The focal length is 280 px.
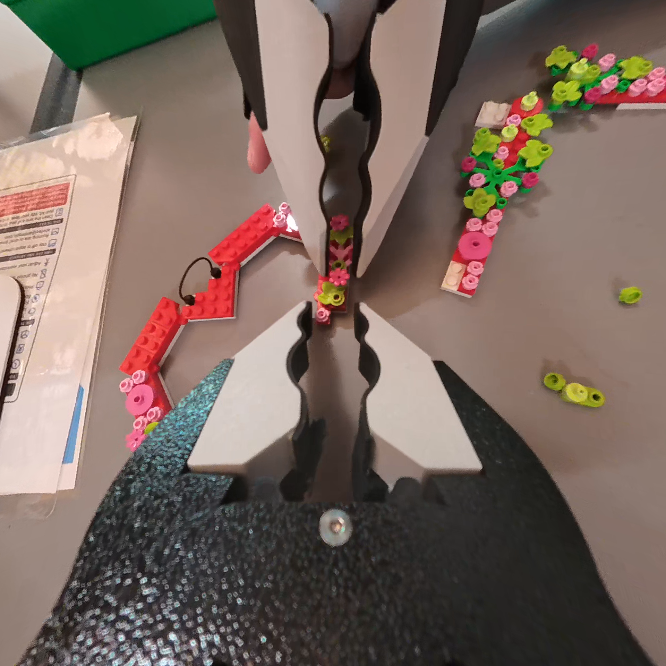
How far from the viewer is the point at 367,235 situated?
127mm

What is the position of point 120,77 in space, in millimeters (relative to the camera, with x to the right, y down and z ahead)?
(-199, -240, 262)

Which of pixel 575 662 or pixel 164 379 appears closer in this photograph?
pixel 575 662

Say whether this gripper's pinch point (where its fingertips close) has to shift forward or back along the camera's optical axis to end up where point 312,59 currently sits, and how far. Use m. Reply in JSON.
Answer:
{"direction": "back", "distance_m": 0.052}

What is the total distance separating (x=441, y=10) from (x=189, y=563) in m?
0.169

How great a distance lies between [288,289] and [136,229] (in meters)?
0.131

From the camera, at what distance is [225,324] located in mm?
168

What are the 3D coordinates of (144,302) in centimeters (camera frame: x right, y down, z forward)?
(-12.3, -2.0, 18.3)

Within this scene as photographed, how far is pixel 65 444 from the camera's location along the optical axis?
0.163m

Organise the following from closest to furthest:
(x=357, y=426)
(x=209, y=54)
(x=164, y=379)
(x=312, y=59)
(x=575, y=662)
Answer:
(x=575, y=662)
(x=312, y=59)
(x=357, y=426)
(x=164, y=379)
(x=209, y=54)

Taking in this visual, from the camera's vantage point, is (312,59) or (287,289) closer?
(312,59)

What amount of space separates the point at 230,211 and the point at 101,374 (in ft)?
0.435

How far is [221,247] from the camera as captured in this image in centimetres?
16.6

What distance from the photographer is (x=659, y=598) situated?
0.102m

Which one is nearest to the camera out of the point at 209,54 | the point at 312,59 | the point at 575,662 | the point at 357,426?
the point at 575,662

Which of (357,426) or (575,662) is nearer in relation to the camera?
(575,662)

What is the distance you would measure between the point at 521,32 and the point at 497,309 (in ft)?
0.671

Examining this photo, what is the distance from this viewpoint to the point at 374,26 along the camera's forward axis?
9.7 centimetres

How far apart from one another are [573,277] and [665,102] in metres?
0.117

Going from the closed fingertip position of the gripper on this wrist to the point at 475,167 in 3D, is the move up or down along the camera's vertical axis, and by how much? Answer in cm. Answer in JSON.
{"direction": "up", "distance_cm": 8.2}

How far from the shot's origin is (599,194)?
0.491 ft

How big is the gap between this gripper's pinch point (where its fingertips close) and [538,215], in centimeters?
12.2

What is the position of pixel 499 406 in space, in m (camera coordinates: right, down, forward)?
(0.078, 0.034, 0.130)

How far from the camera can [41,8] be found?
0.232 m

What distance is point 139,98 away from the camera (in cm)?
24.7

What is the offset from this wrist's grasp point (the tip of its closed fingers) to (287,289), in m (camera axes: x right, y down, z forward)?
(-0.027, -0.011, 0.015)

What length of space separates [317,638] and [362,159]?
14.6 centimetres
